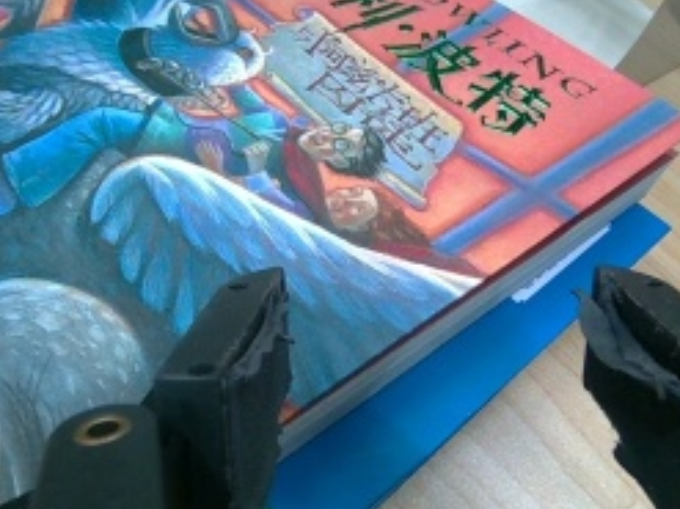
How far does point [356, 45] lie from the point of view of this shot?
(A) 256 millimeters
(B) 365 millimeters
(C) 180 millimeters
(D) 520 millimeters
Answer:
(C) 180 millimeters
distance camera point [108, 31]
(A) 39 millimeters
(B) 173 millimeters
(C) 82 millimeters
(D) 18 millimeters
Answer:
(B) 173 millimeters
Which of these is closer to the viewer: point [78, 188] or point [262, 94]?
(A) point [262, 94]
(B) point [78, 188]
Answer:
(B) point [78, 188]
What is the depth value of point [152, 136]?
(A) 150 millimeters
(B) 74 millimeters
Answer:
(A) 150 millimeters
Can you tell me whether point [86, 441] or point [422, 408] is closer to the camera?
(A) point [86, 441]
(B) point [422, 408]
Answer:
(A) point [86, 441]
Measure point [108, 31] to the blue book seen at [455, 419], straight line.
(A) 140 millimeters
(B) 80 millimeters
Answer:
(A) 140 millimeters
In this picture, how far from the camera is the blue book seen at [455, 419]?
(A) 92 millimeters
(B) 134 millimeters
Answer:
(B) 134 millimeters
